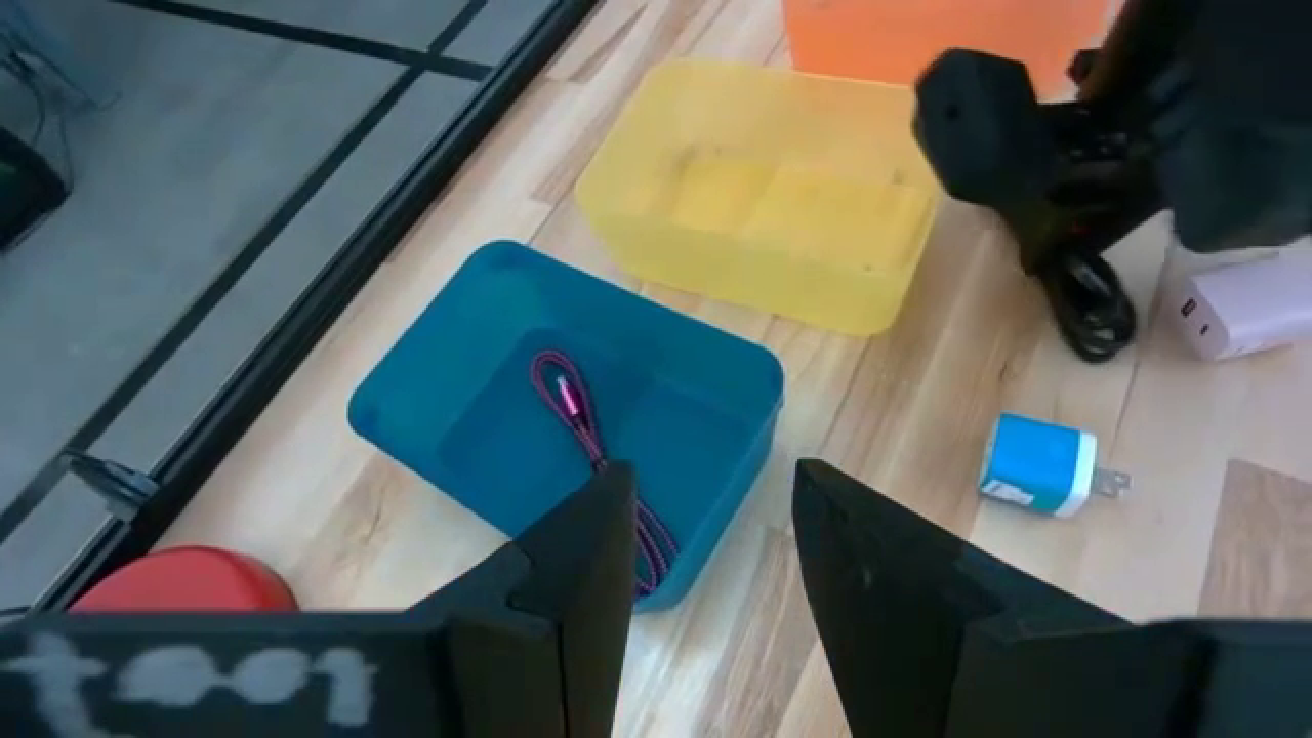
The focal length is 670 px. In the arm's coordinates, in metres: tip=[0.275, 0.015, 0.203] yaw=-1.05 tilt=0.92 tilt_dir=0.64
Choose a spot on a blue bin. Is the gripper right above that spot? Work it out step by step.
Blue bin: at (564, 411)
Going straight down, the gripper lands at: (765, 677)
Gap right in the picture ~ -0.095 m
Gap up in the picture ~ 0.133 m
Picture right, in the arm's axes = (cos(yaw), sin(yaw)) = (cos(-1.05), sin(-1.05)) = (0.498, -0.867)
Picture up, in the arm's axes = (-sin(yaw), cos(yaw)) = (0.867, 0.498)
Move = gap right * picture right + gap up * picture up = -0.095 * (0.498, -0.867) + 0.133 * (0.867, 0.498) = (0.068, 0.149) m
Goal = tip + move = (0.275, 0.015) + (0.068, 0.149) = (0.343, 0.164) m
Distance to move = sqrt(0.068**2 + 0.149**2) = 0.164 m
Lined up (within 0.02 m)? 0.164 >= 0.02, so no
